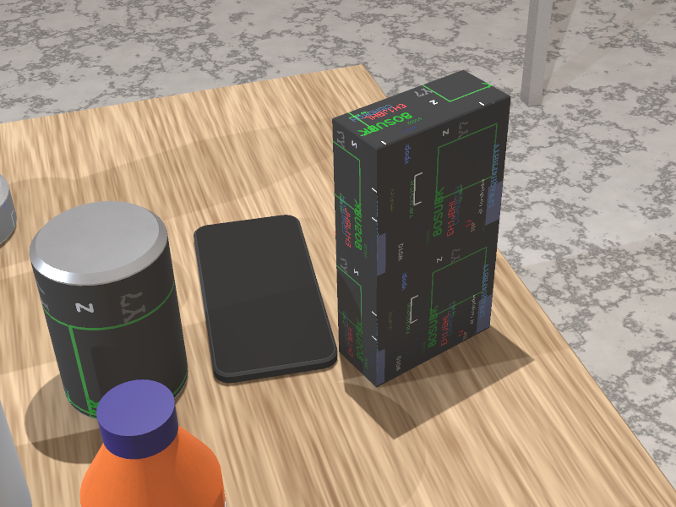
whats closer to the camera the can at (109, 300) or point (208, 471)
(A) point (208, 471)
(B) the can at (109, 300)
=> (A)
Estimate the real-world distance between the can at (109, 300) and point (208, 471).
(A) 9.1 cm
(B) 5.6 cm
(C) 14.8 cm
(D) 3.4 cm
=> (C)
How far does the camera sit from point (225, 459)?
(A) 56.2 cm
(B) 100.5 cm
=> (A)
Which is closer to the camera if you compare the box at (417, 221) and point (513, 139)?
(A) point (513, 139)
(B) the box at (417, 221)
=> (B)
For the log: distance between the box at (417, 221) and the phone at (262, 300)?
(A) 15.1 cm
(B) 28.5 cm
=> (A)
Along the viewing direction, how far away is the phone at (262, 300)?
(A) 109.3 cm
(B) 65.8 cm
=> (B)
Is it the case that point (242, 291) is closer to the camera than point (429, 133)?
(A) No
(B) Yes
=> (A)
